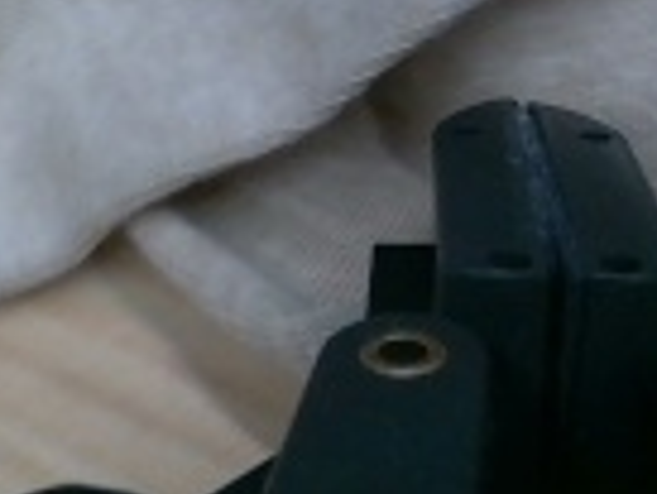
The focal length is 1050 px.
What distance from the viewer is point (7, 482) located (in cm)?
10.6

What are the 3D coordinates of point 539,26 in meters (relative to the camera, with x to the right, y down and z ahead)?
(0.021, -0.022, 0.100)

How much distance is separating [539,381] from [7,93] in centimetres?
5.6

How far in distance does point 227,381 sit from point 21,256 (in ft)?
0.10

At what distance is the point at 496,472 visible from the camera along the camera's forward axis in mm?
77

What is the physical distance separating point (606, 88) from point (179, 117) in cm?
4.1

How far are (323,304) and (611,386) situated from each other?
2.9 centimetres

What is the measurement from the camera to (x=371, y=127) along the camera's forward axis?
10.0 centimetres

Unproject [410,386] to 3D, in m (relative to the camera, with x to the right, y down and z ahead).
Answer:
(0.005, 0.009, 0.068)

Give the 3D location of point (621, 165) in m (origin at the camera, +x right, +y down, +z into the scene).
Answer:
(0.025, -0.007, 0.087)

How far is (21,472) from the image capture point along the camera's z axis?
107 millimetres

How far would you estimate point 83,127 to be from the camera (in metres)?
0.10

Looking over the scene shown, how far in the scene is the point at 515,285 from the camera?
0.244 feet

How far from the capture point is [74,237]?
0.10m

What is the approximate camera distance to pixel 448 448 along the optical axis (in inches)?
2.45

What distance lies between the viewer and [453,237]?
79 millimetres
